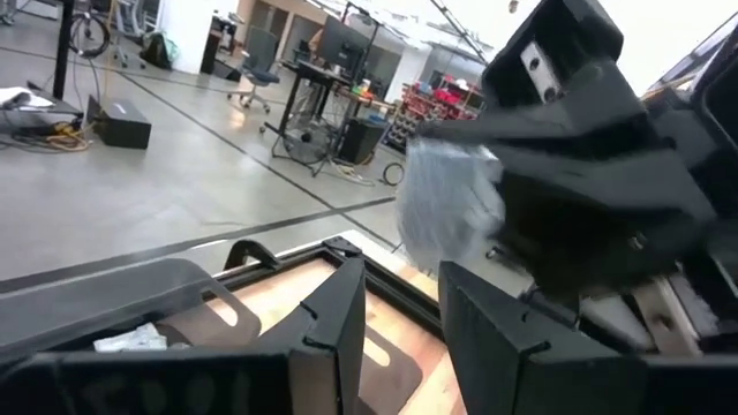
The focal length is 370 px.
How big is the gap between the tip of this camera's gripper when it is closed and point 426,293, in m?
0.618

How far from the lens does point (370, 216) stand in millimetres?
3686

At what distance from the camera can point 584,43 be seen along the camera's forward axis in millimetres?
161

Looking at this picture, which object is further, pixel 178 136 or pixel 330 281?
pixel 178 136

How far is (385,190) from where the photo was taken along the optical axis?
15.401 ft

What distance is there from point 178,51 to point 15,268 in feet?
15.723

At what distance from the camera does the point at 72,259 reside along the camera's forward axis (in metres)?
1.724

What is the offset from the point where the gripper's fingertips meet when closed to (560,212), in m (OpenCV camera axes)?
(0.051, -0.019, 0.011)

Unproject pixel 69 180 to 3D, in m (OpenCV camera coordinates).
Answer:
(-1.886, -0.193, 2.302)

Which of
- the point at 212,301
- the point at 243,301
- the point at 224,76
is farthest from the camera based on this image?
the point at 224,76

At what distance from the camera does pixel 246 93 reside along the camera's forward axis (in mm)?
5494

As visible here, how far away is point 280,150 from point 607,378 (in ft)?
15.305

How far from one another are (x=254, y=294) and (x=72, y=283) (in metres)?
0.221

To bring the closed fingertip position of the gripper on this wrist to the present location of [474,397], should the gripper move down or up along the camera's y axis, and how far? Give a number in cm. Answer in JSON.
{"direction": "down", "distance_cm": 2.1}

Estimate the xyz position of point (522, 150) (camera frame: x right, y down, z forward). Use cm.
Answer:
(4.8, -1.9, 11.9)

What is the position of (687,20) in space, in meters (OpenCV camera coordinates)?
(3.339, -2.023, 3.912)

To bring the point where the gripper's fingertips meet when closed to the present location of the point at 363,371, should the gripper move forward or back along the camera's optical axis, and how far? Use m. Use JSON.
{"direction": "forward", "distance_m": 0.315}

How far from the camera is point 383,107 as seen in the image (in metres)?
5.216

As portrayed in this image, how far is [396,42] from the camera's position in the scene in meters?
5.249

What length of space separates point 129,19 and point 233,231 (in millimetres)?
4362

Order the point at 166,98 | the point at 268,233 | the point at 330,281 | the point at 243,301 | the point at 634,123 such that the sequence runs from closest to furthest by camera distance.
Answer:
the point at 330,281
the point at 634,123
the point at 243,301
the point at 268,233
the point at 166,98

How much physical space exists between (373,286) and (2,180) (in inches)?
98.79

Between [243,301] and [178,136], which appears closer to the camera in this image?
[243,301]

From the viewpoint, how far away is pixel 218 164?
343.6 cm

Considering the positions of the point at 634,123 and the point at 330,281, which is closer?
the point at 330,281

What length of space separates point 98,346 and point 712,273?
0.450 meters

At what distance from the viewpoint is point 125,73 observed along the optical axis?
4764mm
